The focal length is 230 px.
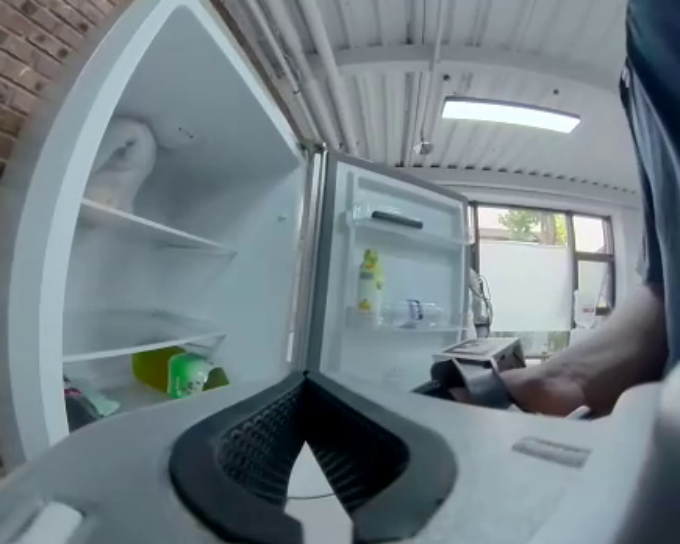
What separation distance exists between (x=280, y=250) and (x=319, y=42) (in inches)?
56.55

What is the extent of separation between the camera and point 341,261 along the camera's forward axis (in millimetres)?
502

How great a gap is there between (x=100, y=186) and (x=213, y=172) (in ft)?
0.96

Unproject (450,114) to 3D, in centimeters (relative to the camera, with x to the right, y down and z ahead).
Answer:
(88.6, -119.1, 154.2)

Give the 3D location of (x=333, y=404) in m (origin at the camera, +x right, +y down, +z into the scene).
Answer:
(-0.002, 0.052, 0.087)

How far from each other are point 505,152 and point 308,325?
11.341 feet

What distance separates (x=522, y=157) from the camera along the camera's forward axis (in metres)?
2.57

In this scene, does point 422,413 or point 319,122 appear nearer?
point 422,413

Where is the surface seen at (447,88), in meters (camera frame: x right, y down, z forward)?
(1.022, -1.633, 1.720)

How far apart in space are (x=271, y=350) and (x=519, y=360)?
0.45 m

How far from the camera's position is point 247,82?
0.28 metres

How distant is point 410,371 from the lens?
0.59 meters

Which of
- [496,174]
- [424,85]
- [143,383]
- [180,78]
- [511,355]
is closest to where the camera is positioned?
[511,355]

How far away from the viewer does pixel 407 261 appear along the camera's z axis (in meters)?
0.58

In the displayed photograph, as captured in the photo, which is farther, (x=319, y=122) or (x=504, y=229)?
(x=504, y=229)

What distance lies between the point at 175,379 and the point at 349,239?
0.49m

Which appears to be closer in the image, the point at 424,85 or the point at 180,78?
the point at 180,78

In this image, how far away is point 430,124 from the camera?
7.408 ft

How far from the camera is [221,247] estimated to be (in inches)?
19.34

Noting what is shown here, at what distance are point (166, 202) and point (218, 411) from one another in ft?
2.39

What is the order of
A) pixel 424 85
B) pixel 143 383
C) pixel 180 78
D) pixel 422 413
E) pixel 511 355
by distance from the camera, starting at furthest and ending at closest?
pixel 424 85, pixel 143 383, pixel 180 78, pixel 511 355, pixel 422 413

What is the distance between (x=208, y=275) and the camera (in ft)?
1.77

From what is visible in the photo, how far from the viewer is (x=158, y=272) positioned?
1.849 feet
